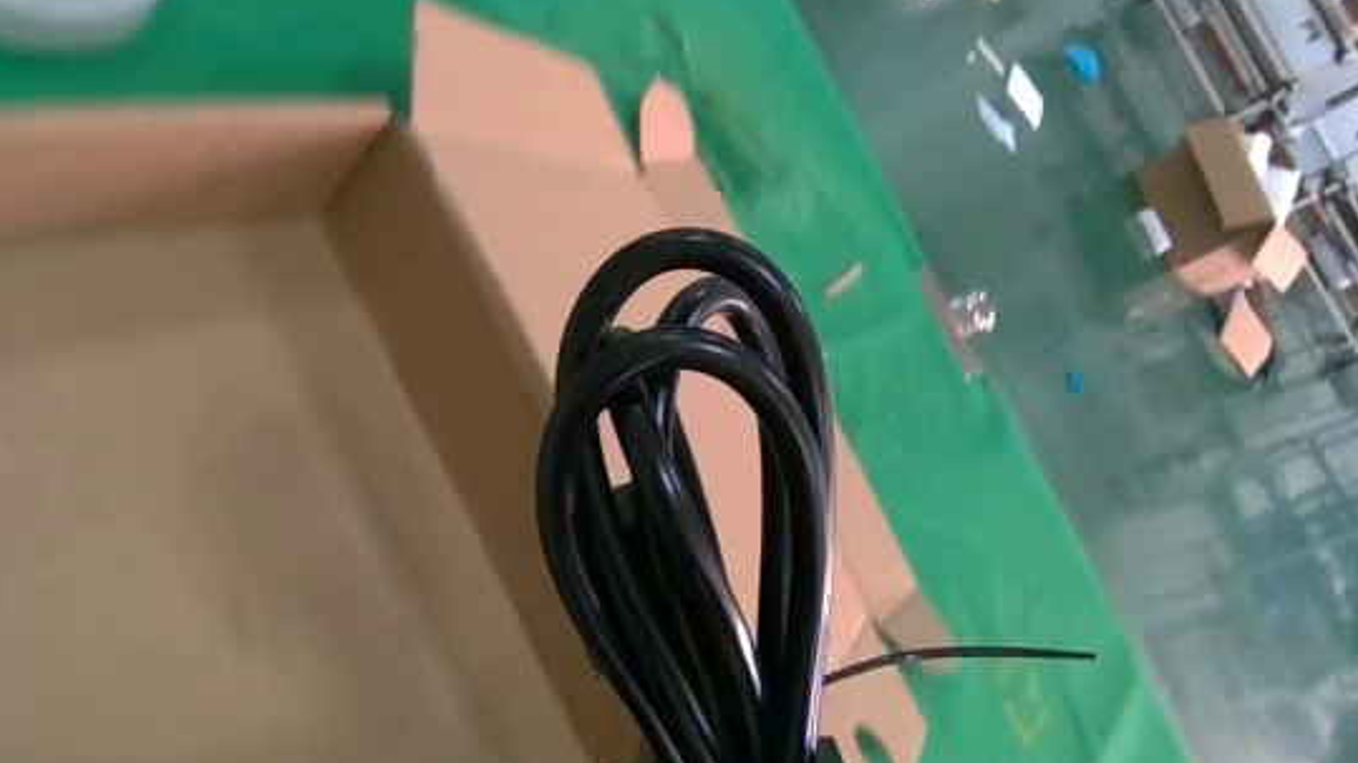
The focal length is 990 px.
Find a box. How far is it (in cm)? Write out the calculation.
Location: (1215, 255)
Edges: (1175, 148), (1250, 282)
Apparent span = √((1250 − 1175)² + (282 − 148)²) = 154 px
Actual span ≈ 59.4 cm
Distance = focal length × actual span / apparent span = 990 × 59.4 / 154 = 381.9 cm
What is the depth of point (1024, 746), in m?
0.49
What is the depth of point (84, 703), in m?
0.22
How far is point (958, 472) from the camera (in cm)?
55.7
